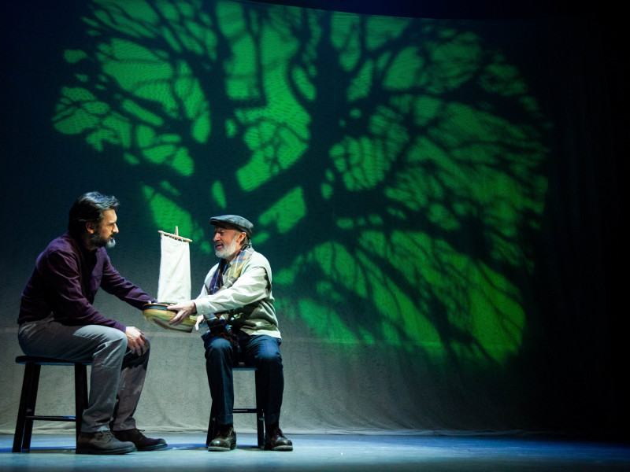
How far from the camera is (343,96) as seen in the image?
4924 millimetres

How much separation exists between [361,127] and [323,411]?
79.5 inches

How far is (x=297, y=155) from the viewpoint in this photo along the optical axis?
4.74 m

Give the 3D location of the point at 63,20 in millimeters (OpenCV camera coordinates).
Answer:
(-1720, -1473, 4618)

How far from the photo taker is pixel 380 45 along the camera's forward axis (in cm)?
507

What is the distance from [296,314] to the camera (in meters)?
4.55

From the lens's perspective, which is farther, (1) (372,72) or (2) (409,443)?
(1) (372,72)

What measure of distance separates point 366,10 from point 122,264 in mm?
2705

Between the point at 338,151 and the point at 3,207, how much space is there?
2251mm

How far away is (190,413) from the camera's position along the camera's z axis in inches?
169

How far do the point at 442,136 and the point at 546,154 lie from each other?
31.9 inches

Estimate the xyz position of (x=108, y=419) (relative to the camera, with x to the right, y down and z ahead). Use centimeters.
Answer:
(-83, 74, 271)

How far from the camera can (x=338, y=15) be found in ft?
16.6

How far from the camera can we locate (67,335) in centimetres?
274

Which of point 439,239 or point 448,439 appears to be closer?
point 448,439

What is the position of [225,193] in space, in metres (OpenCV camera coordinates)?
(-0.61, -0.29, 4.58)

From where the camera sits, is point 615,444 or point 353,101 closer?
point 615,444

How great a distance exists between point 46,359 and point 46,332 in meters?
0.14

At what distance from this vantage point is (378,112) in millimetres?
4940

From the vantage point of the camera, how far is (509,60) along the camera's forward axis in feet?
16.9

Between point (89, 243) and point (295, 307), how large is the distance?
187cm
